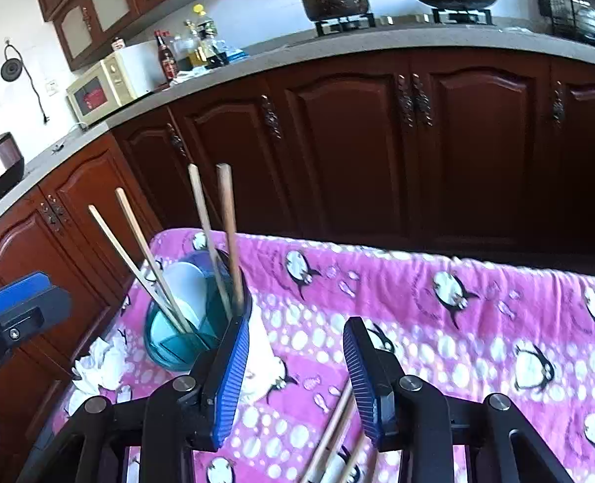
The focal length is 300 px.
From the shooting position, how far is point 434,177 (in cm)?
83.0

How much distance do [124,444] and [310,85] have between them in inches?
34.15

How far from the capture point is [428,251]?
102.1 cm

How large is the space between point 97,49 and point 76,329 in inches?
56.00

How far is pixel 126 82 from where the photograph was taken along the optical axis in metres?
1.12

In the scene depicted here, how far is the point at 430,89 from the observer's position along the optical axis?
0.66 m

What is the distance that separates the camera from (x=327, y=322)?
0.36 metres

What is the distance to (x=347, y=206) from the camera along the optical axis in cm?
101.7

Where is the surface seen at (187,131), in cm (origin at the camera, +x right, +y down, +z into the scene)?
(-39.5, -40.1, 100.0)

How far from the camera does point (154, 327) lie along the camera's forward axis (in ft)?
0.92

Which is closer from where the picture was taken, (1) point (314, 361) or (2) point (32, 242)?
(1) point (314, 361)

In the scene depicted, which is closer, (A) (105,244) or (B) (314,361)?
(B) (314,361)

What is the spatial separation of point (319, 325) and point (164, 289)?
187 mm

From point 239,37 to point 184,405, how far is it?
155.6 centimetres

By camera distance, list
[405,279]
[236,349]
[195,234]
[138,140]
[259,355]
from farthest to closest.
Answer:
[138,140], [195,234], [405,279], [259,355], [236,349]

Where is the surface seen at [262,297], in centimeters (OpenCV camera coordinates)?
(-4.7, 7.8, 41.3)

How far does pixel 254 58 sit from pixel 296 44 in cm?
12.8

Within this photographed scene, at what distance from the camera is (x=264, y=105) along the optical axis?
2.801 ft

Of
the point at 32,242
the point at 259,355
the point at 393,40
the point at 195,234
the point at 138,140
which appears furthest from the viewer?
the point at 138,140

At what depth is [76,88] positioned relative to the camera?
46.00 inches

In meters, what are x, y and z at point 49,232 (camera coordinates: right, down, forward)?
(-0.944, -0.040, 0.876)

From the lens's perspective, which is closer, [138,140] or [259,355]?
[259,355]
